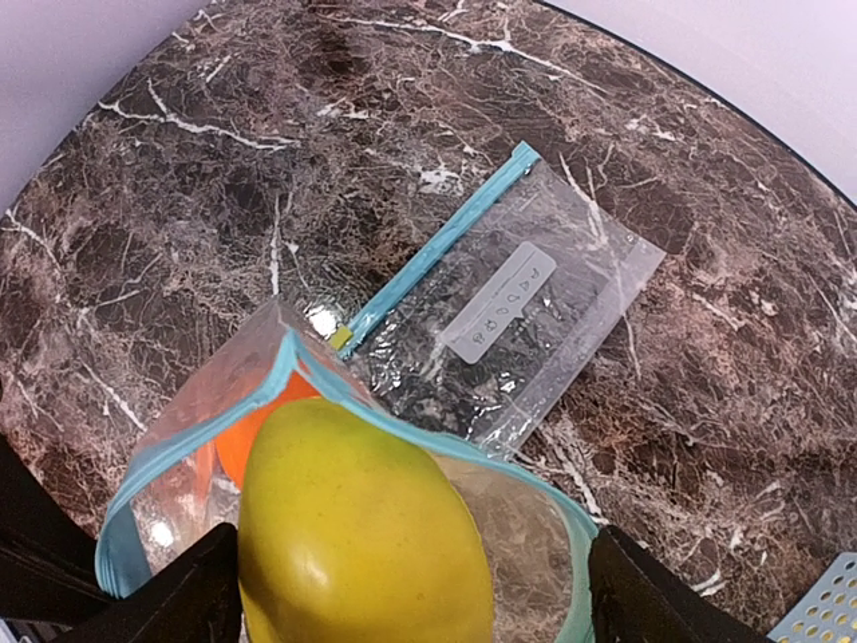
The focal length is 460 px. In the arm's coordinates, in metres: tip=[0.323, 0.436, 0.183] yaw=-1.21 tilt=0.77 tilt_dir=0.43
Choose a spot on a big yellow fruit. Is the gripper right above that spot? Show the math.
Big yellow fruit: at (355, 536)
Going straight down, the gripper lands at: (418, 555)
Offset right in the image: about -0.010 m
Offset up in the image: about 0.007 m
Image right, in the arm's axes = (cos(yaw), sin(yaw)) = (cos(-1.21), sin(-1.21)) = (0.353, -0.936)
Image up, in the arm's axes = (-sin(yaw), cos(yaw)) = (0.936, 0.353)
Move = offset right * image right + offset up * image up = -0.010 * (0.353, -0.936) + 0.007 * (0.936, 0.353) = (0.003, 0.012) m
Goal = tip + move = (0.323, 0.436) + (0.003, 0.012) = (0.326, 0.448) m
Distance to move = sqrt(0.003^2 + 0.012^2) = 0.012 m
Lined up (within 0.02 m)? 0.012 < 0.02, so yes
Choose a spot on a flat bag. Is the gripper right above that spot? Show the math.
Flat bag: at (536, 315)
Going straight down, the gripper lands at: (418, 555)
Offset right in the image: about 0.062 m
Offset up in the image: about 0.111 m
Image right, in the arm's axes = (cos(yaw), sin(yaw)) = (cos(-1.21), sin(-1.21)) = (0.353, -0.936)
Image up, in the arm's axes = (-sin(yaw), cos(yaw)) = (0.936, 0.353)
Move = offset right * image right + offset up * image up = 0.062 * (0.353, -0.936) + 0.111 * (0.936, 0.353) = (0.126, -0.019) m
Goal = tip + move = (0.323, 0.436) + (0.126, -0.019) = (0.449, 0.417) m
Distance to move = sqrt(0.126^2 + (-0.019)^2) = 0.127 m
Lined up (within 0.02 m)? 0.127 >= 0.02, so no
